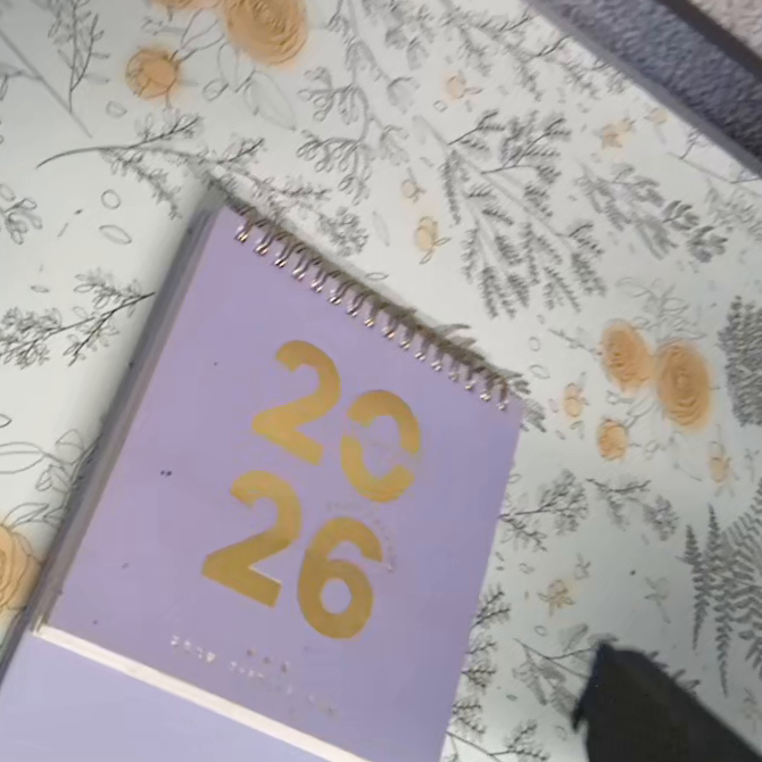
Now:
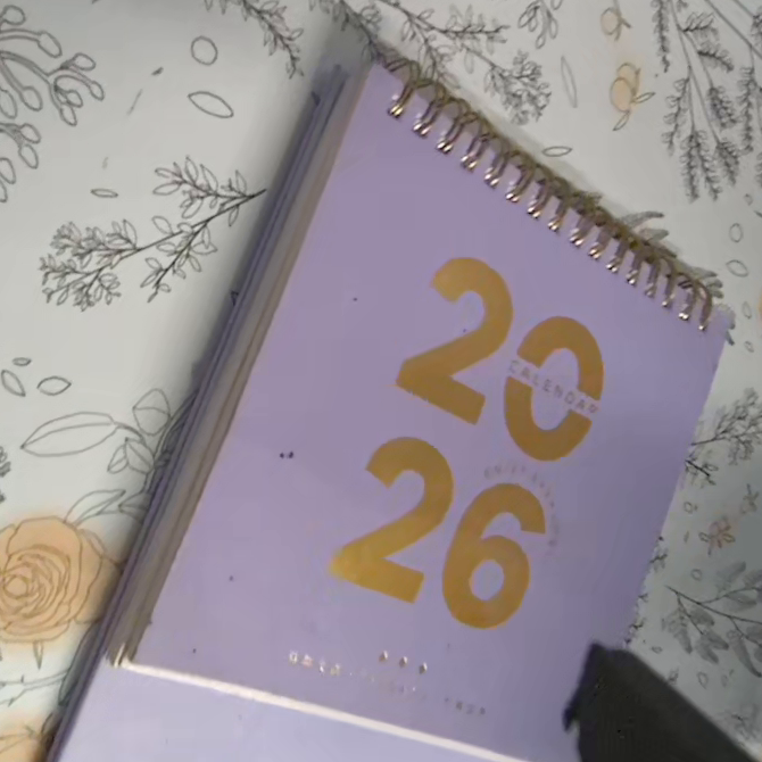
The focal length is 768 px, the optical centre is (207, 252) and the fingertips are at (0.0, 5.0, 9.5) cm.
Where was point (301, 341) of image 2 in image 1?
[176, 391]
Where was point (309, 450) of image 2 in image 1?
[183, 472]
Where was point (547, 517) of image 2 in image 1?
[383, 549]
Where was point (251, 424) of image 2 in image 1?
[137, 448]
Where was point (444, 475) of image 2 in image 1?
[293, 505]
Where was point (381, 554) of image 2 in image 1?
[244, 563]
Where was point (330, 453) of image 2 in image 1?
[200, 476]
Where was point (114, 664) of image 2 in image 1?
[33, 633]
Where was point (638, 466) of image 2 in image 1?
[457, 514]
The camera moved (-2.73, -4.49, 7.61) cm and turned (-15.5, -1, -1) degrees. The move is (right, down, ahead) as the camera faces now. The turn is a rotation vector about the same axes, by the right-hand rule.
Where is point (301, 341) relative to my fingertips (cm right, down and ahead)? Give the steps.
Match in image 1: (176, 391)
Lens distortion: small
With the camera's turn undone = (176, 391) rotated by (15.5, 1, 1) degrees = (189, 181)
Disparity in y = 181 − 341 = -160 px
Pixels from centre = 181 − 252 = -71 px
Depth = (focal length × move down − pixels from centre × move ahead) / disparity = (768 × (-4.49) − (-71) × 7.61) / (-160) = (-3448.32 − (-540.31)) / (-160) = -2908.01 / (-160) = 18.2 cm
Right of the camera = (x − centre x) × depth / focal length = (301 − 207) × 18.2 / 768 = 2.2 cm
Down from the camera = (y − centre y) × depth / focal length = (341 − 252) × 18.2 / 768 = 2.1 cm
From the fingertips = (right, down, depth) − fingertips = (2.2, 2.1, 18.2) − (0.0, 5.0, 9.5) = (2.2, -2.9, 8.7) cm
Is that point where the fingertips would close? no
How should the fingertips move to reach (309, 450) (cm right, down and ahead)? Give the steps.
Match in image 1: (183, 472)
Lens distortion: small
With the camera's turn undone = (183, 472) rotated by (15.5, 1, 1) degrees = (195, 258)
Disparity in y = 258 − 450 = -192 px
Pixels from centre = 258 − 252 = 6 px
Depth = (focal length × move down − pixels from centre × move ahead) / disparity = (768 × (-4.49) − 6 × 7.61) / (-192) = (-3448.32 − 45.66) / (-192) = -3493.98 / (-192) = 18.2 cm
Right of the camera ≈ 2.4 cm
Down from the camera ≈ 4.4 cm
From the fingertips = (right, down, depth) − fingertips = (2.4, 4.4, 18.2) − (0.0, 5.0, 9.5) = (2.4, -0.6, 8.7) cm
Is that point where the fingertips would close? no
